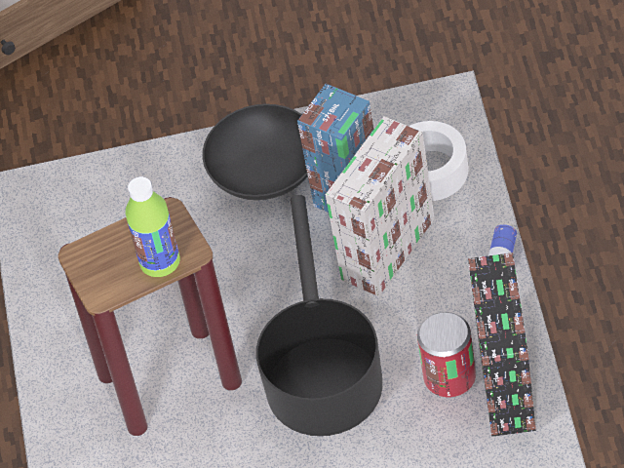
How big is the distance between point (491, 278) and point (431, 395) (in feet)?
0.734

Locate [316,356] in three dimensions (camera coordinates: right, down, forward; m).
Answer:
(0.006, 0.173, 4.043)

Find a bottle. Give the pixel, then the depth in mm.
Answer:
[151,229], 3710 mm

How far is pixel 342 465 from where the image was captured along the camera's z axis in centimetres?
393.3

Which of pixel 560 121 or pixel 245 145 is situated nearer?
pixel 245 145

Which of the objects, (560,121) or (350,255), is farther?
(560,121)

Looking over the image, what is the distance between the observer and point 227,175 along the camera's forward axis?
4.253 metres

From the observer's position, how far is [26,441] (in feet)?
13.186

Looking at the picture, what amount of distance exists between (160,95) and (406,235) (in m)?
1.451

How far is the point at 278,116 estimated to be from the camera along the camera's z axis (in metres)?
4.284

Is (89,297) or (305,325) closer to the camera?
(89,297)

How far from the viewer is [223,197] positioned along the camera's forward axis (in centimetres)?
424.0

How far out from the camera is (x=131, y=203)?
3697 millimetres

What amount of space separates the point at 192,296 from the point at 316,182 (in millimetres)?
279

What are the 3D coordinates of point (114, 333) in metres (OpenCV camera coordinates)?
(-0.264, 0.133, 3.810)

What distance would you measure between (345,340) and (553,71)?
146.2 cm

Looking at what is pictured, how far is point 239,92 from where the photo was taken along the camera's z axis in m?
5.441

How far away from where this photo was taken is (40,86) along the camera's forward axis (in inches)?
216.87
